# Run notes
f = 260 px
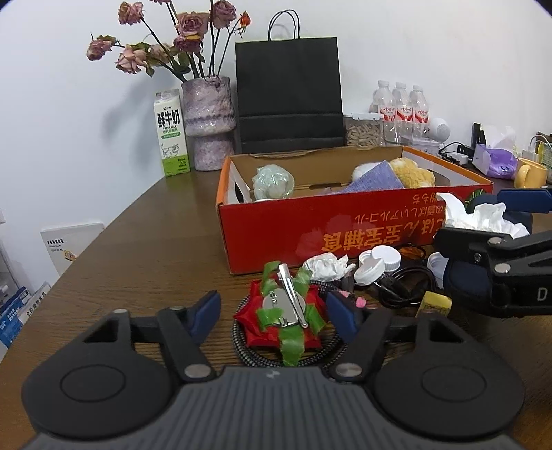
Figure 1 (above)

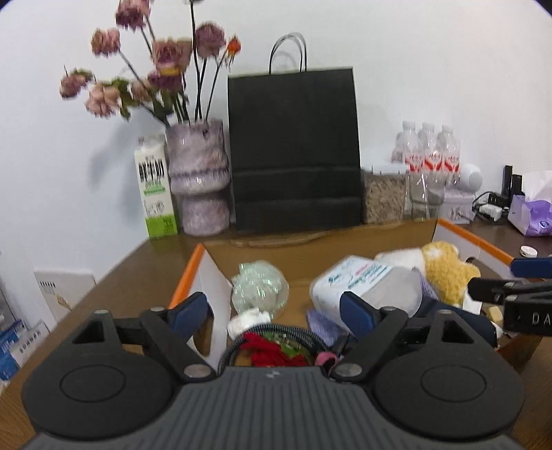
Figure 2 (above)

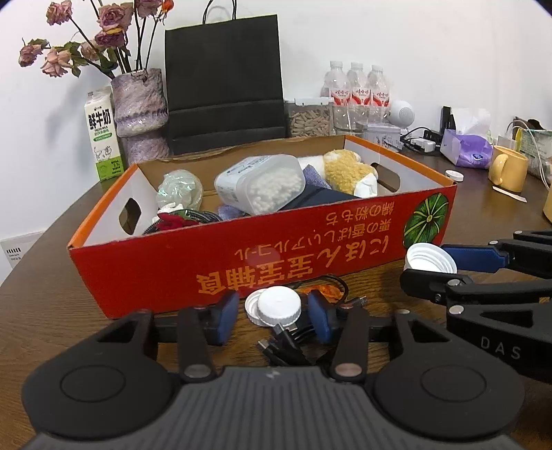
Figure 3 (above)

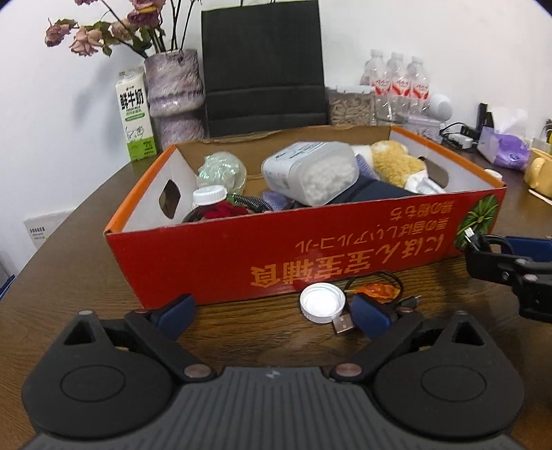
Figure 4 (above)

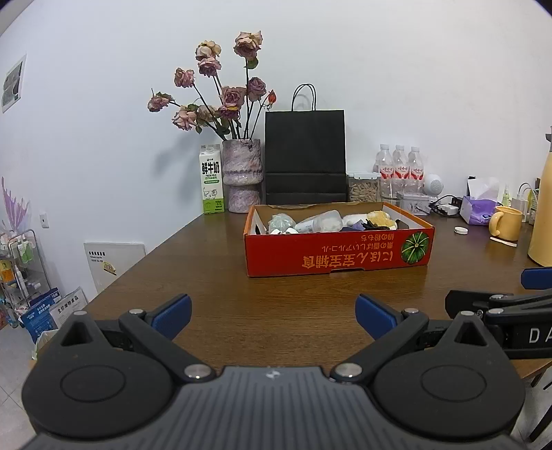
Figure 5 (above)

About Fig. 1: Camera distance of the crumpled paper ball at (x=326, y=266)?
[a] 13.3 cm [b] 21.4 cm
b
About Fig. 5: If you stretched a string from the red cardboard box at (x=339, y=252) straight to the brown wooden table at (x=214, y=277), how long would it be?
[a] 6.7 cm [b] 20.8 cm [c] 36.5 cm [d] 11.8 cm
b
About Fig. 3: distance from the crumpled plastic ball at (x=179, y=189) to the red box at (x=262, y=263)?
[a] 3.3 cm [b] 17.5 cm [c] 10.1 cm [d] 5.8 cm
b
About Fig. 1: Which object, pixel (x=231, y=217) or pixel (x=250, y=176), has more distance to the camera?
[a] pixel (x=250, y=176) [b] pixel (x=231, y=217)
a
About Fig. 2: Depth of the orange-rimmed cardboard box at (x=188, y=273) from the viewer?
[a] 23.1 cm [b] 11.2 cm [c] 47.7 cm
a
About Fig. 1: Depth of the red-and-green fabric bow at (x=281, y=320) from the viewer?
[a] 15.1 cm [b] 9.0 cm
a
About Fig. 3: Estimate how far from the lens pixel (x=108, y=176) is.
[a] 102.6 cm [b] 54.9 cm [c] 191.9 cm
b
